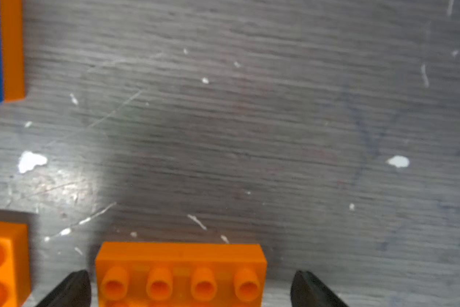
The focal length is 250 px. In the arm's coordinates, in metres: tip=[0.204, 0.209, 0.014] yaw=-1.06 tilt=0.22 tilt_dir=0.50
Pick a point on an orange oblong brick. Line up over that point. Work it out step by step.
Orange oblong brick: at (180, 289)
Spot straight below the gripper: (199, 282)
Gap right in the picture: about -0.007 m
Gap up in the picture: about 0.002 m
Picture right, in the arm's axes = (cos(yaw), sin(yaw)) = (cos(-1.06), sin(-1.06)) = (0.489, -0.872)
Picture up, in the arm's axes = (-sin(yaw), cos(yaw)) = (0.872, 0.489)
Move = gap right * picture right + gap up * picture up = -0.007 * (0.489, -0.872) + 0.002 * (0.872, 0.489) = (-0.002, 0.007) m
New position = tip + move = (0.204, 0.209) + (-0.002, 0.007) = (0.202, 0.216) m
Distance to move = sqrt((-0.002)^2 + 0.007^2) = 0.007 m
Lined up before moving (within 0.02 m)? 0.007 < 0.02, so yes
